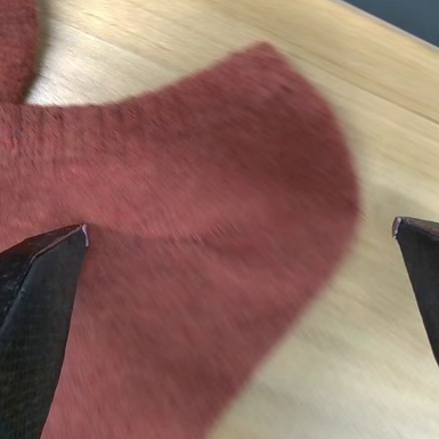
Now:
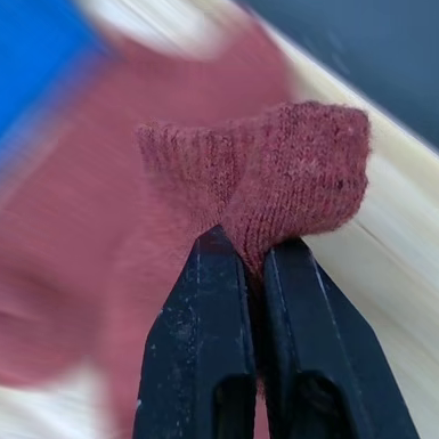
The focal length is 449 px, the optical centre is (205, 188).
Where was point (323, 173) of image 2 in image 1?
moved
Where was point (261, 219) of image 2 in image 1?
moved
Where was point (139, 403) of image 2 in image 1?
on the gripper
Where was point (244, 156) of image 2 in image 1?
moved
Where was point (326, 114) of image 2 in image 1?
moved
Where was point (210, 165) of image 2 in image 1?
moved
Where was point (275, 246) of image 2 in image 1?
on the gripper
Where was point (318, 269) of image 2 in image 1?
on the gripper
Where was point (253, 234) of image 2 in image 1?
moved
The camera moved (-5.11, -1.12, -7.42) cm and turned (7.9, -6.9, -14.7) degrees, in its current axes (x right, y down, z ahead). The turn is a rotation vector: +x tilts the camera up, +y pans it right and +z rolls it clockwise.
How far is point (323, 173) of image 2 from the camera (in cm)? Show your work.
Same point in image 1: it moved, so can't triangulate
Depth ≈ 7.6 cm
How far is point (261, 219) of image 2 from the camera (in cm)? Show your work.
Same point in image 1: it moved, so can't triangulate
Depth ≈ 7.6 cm
